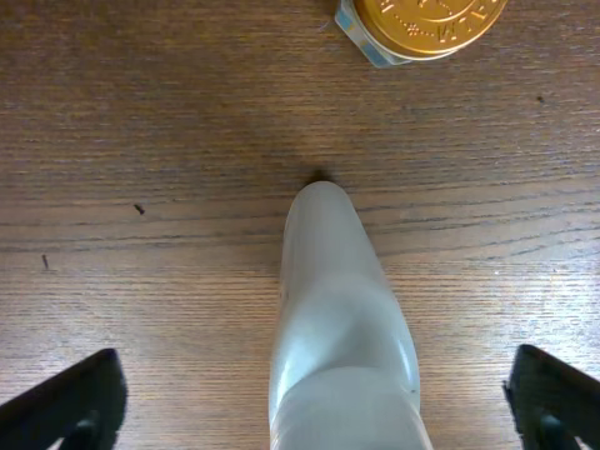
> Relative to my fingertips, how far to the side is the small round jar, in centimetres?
Right: 2.1 centimeters.
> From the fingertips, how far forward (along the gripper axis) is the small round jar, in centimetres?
4.1 centimeters.
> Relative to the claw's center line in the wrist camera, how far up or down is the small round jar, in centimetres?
Up: 7.1 centimeters.
